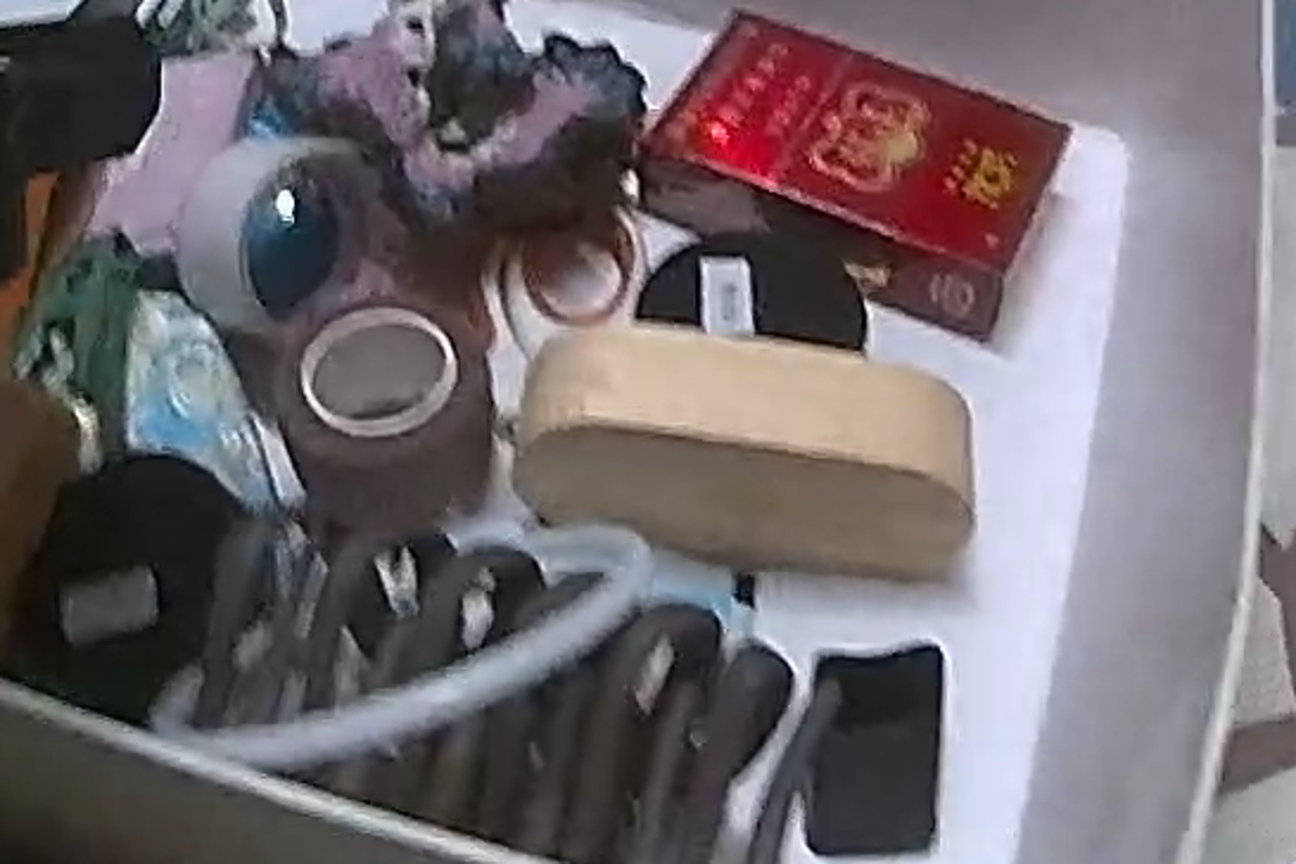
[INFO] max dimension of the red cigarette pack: 8.6 cm
